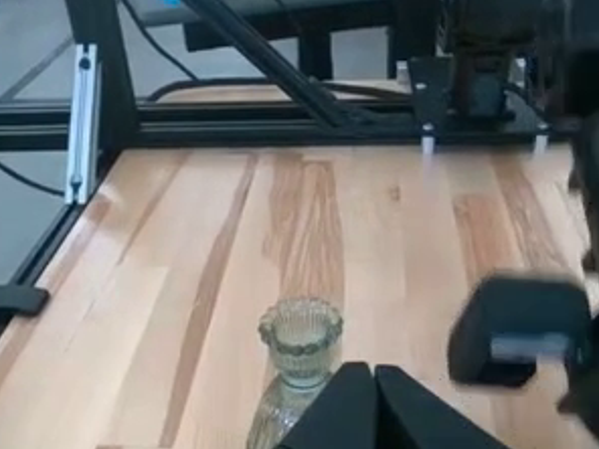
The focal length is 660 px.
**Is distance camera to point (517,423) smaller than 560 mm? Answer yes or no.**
yes

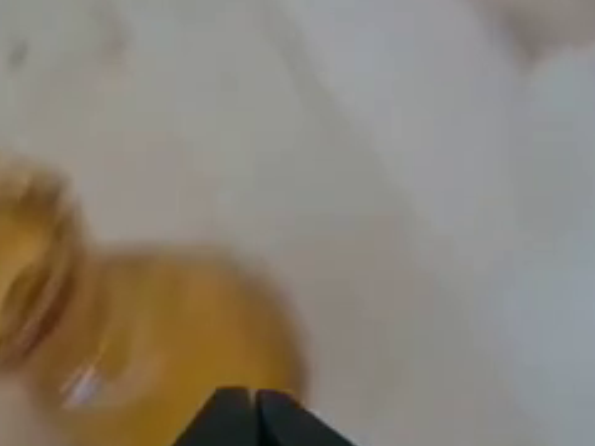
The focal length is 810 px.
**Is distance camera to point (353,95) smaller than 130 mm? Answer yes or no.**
no

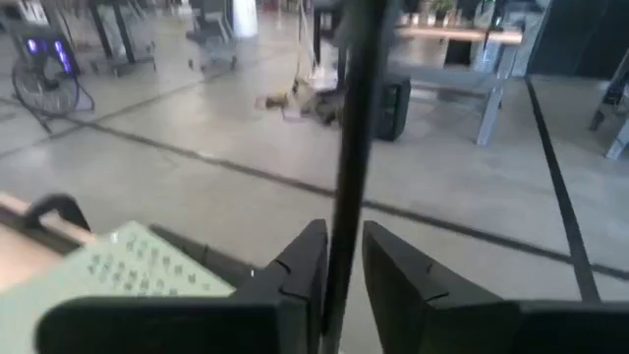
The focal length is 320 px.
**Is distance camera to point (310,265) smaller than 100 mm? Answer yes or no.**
yes

